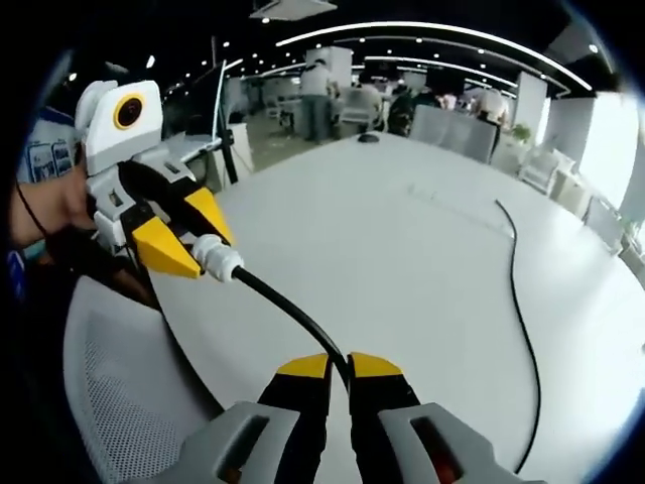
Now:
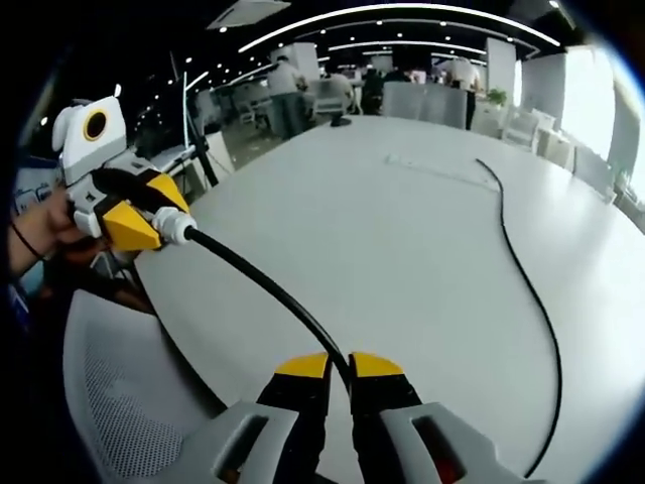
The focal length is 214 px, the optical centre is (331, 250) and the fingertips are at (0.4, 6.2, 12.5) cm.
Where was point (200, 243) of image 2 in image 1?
[242, 280]
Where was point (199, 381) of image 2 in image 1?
[198, 382]
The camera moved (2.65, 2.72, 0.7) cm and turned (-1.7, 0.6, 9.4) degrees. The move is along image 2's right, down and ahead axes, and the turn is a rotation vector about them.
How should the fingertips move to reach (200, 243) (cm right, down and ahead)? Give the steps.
Same point in image 1: (242, 280)
Lens distortion: too large to triangulate
Estimated depth ≈ 10.0 cm
Right of the camera ≈ -7.1 cm
Down from the camera ≈ -0.4 cm
From the fingertips = (right, down, depth) − fingertips = (-7.1, -0.4, 10.0) − (0.4, 6.2, 12.5) = (-7.5, -6.6, -2.5) cm
Is that point where the fingertips would close? no
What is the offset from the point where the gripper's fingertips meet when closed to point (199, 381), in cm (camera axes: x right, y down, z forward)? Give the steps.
Same point in image 1: (198, 382)
Lens distortion: too large to triangulate
Estimated depth ≈ 19.5 cm
Right of the camera ≈ -17.0 cm
Down from the camera ≈ 16.8 cm
From the fingertips = (right, down, depth) − fingertips = (-17.0, 16.8, 19.5) − (0.4, 6.2, 12.5) = (-17.4, 10.6, 7.0) cm
Is that point where the fingertips would close? no
